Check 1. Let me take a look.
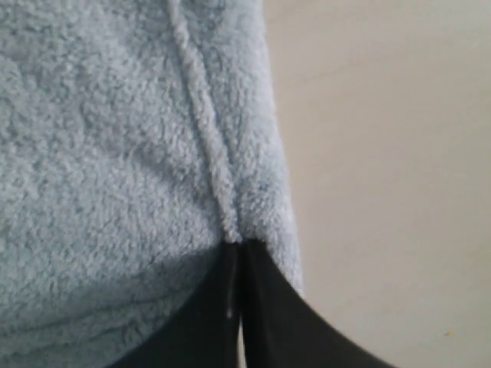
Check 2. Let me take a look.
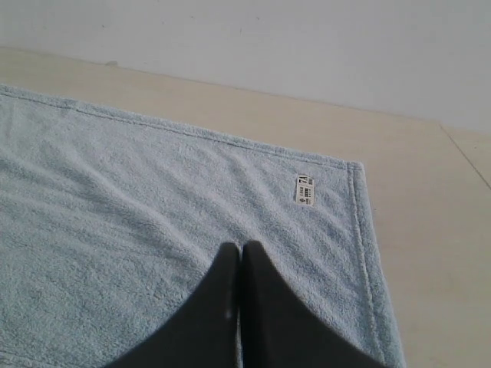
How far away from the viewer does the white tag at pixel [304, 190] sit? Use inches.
17.6

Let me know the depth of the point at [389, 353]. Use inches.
11.8

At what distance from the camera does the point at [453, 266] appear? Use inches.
15.1

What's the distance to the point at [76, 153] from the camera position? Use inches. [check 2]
17.1

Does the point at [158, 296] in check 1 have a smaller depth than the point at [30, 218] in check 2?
Yes.

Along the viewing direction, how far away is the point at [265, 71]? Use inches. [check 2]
26.0

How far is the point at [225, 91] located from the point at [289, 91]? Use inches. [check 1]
0.8

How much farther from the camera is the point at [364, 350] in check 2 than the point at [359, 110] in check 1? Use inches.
7.0

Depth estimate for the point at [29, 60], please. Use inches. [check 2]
24.9

